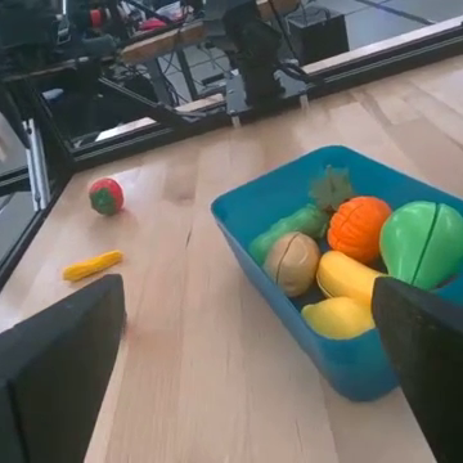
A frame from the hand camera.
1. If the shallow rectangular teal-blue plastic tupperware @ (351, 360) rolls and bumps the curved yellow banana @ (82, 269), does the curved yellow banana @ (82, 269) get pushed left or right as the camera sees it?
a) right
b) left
b
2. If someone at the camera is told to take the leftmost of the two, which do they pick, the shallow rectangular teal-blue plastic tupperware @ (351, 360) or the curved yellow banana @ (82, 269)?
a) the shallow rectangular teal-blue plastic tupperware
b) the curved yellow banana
b
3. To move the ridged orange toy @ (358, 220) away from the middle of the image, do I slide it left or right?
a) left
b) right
b
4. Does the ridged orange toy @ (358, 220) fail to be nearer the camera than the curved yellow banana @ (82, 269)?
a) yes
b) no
b
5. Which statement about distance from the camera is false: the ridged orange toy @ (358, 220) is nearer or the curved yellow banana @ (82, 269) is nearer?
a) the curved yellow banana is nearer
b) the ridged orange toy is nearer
a
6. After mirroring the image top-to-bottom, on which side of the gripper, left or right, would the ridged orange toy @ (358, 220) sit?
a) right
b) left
a
